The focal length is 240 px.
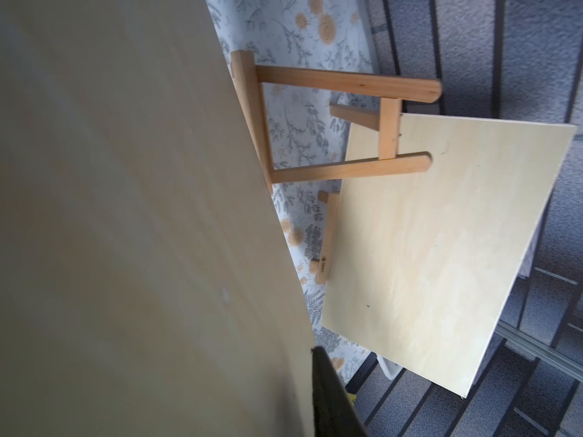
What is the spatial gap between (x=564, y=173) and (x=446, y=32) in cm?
30.5

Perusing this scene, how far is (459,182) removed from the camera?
0.38m

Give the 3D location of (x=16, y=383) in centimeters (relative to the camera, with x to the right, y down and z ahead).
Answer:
(-3.2, 1.8, 2.9)

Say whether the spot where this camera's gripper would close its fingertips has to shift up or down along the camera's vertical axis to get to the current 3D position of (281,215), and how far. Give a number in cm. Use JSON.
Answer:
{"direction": "up", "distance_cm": 5.6}

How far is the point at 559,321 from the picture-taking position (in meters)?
0.66

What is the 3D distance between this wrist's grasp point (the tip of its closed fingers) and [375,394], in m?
1.02

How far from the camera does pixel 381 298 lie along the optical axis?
1.602 feet

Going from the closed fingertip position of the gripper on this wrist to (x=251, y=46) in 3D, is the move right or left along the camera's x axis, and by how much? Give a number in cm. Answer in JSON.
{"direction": "left", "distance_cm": 6.2}

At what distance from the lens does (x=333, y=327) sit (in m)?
0.56

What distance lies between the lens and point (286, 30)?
394 mm

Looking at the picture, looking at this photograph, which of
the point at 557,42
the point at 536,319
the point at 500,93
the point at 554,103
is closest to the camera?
the point at 557,42

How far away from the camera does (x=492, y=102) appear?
1.402 ft

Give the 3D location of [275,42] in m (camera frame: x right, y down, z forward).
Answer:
(-0.026, -0.263, 0.390)

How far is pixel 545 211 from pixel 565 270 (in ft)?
0.56

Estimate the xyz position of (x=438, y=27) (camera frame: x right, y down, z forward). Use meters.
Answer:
(0.246, -0.300, 0.409)

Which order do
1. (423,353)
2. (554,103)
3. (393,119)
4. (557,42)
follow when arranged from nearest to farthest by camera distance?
(393,119)
(557,42)
(554,103)
(423,353)

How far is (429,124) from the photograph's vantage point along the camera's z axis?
1.274ft

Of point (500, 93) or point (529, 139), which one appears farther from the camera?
point (500, 93)

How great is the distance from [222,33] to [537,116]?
50.9 cm

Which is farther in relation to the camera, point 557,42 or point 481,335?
point 481,335

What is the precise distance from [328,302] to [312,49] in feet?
1.55

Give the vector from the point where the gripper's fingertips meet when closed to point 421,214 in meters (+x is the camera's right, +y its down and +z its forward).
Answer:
(0.223, -0.056, 0.326)

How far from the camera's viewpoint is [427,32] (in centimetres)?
42.5

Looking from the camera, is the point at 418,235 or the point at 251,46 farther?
the point at 418,235

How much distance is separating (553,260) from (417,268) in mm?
383

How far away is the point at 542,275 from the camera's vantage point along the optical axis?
23.54 inches

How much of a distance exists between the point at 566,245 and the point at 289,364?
705 mm
